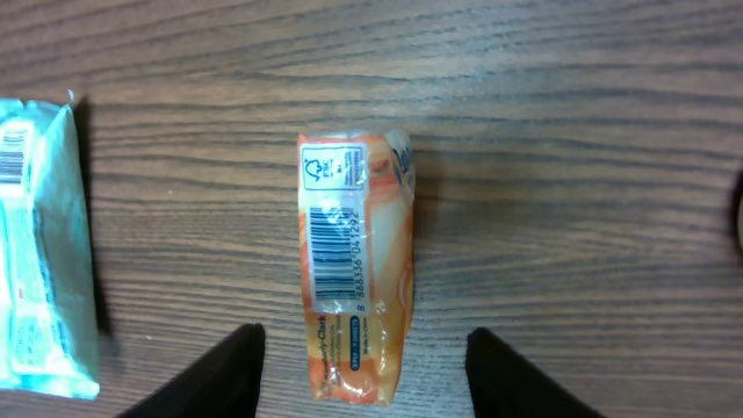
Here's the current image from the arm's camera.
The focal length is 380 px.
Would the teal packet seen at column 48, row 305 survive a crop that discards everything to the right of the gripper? yes
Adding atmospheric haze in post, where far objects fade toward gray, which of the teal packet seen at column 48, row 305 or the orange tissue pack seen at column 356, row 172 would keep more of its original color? the orange tissue pack
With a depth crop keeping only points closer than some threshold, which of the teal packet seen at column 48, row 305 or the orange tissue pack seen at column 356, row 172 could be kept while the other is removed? the orange tissue pack
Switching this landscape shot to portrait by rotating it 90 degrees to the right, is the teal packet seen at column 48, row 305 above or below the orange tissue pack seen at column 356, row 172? above
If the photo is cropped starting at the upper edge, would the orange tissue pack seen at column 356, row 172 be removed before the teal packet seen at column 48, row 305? yes
